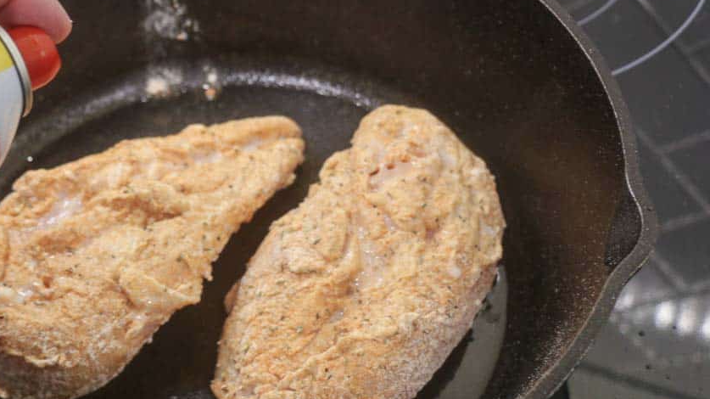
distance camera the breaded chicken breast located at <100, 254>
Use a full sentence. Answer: The estimated depth of the breaded chicken breast located at <100, 254> from the camera is 0.544 metres.
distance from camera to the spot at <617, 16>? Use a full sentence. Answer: The camera depth at the spot at <617, 16> is 0.627 metres.
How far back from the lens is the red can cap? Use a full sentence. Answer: Looking through the camera, the red can cap is about 0.453 metres away.
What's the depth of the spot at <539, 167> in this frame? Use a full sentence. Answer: Measured from the camera, the spot at <539, 167> is 0.577 metres away.
